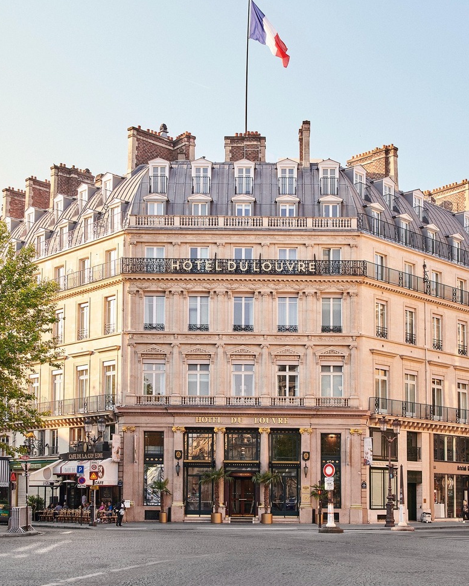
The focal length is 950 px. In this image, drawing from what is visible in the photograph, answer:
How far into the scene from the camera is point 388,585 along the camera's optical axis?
1652 centimetres

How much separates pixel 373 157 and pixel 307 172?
7.79m

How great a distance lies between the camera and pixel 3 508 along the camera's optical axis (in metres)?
41.4

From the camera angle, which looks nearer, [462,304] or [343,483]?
[343,483]

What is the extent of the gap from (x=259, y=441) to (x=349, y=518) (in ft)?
19.0

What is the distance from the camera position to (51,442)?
54.2 meters

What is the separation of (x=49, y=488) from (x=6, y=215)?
2167 centimetres

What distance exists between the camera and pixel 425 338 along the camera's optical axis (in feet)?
176

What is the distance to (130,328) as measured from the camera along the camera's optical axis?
161 feet

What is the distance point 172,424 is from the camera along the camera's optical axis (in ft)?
157

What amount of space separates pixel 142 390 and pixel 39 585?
32.5 metres

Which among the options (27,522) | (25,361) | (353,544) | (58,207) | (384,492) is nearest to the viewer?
(353,544)

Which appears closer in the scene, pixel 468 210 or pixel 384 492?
pixel 384 492

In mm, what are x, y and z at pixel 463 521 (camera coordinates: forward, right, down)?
(51609, 12480, 12415)

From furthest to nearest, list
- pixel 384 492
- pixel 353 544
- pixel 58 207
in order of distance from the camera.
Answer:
pixel 58 207
pixel 384 492
pixel 353 544

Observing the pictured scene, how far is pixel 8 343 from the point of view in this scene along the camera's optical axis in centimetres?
3969

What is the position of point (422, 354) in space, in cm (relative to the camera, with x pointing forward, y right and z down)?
(5326, 1058, 346)

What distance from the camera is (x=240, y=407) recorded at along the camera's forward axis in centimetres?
4754

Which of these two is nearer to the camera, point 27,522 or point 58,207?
point 27,522

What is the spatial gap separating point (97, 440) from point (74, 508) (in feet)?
12.7

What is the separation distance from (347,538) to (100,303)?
24167 mm

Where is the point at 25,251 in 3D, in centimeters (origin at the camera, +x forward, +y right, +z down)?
(4324, -954, -190)

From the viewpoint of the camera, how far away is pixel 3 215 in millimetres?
66288
